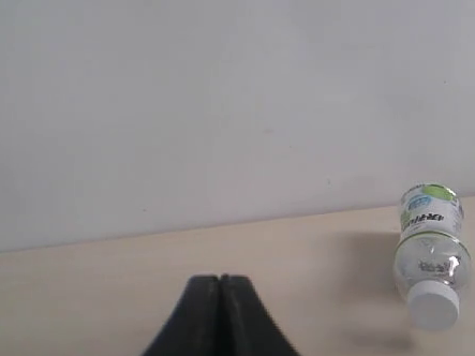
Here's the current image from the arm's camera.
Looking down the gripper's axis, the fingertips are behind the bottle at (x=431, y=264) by 30 cm.
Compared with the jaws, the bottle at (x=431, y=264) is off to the right.
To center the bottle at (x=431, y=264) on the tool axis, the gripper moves 18 cm right and 16 cm down.
